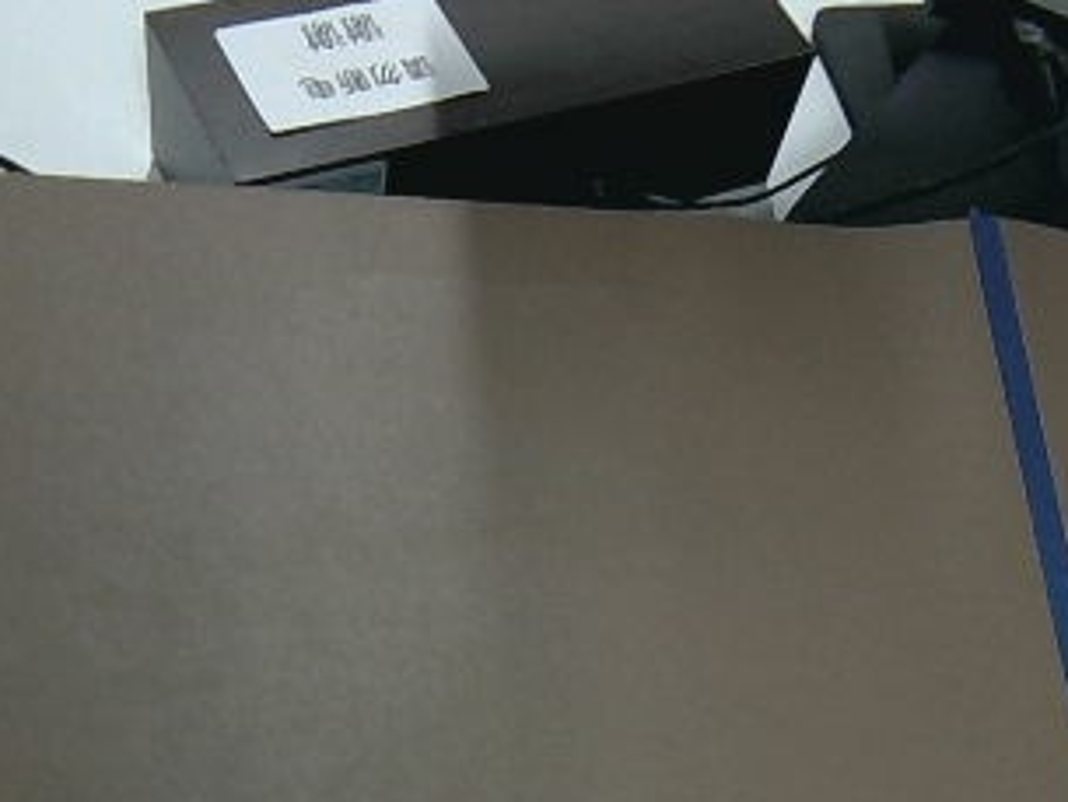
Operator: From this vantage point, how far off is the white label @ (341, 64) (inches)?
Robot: 21.4 in
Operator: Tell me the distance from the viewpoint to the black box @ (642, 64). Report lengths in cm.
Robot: 57.6 cm
